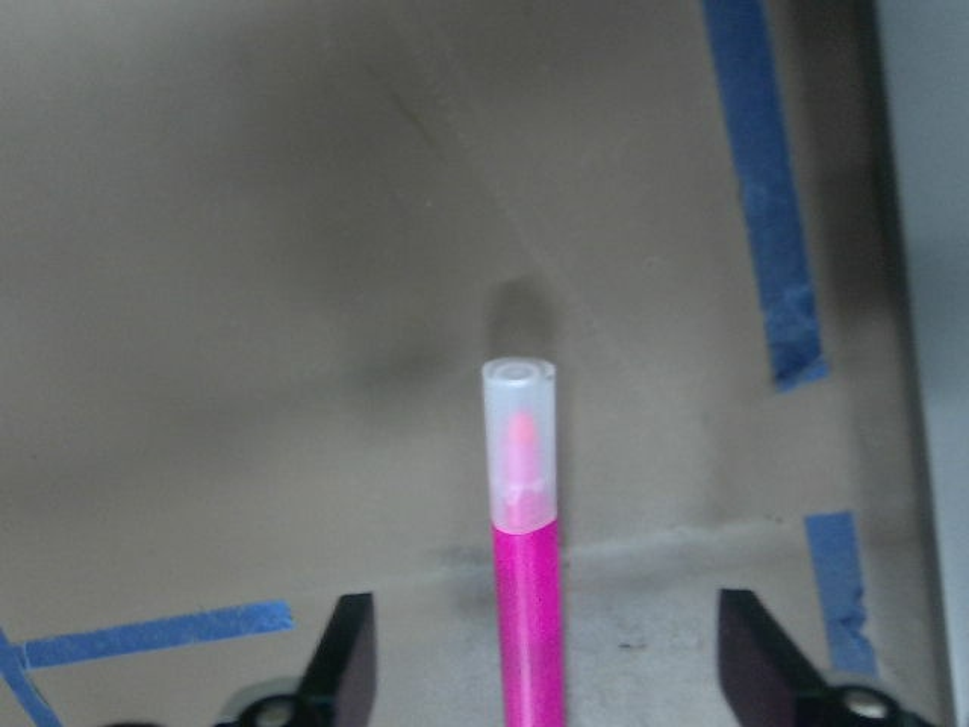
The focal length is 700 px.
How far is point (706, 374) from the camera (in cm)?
14.9
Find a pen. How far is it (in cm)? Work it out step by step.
Location: (520, 385)
Edges: (493, 543), (555, 541)
Apparent size = √((555 − 493)² + (543 − 541)²) = 62 px
True size ≈ 1.4 cm
Depth = focal length × true size / apparent size = 700 × 1.4 / 62 = 15.8 cm
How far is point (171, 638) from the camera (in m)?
0.202
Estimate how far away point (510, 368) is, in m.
0.153
